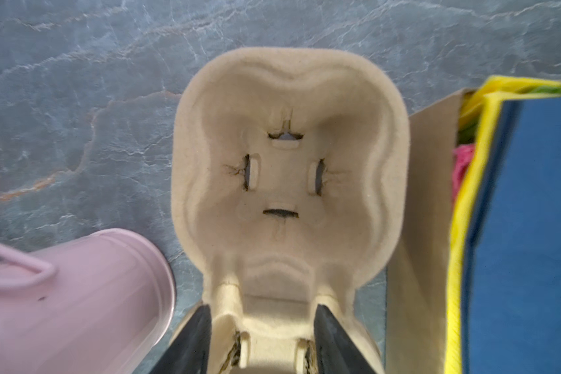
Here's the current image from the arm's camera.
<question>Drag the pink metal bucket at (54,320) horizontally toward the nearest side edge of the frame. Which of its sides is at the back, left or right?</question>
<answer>right</answer>
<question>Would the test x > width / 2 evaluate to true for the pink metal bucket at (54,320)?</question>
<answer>no</answer>
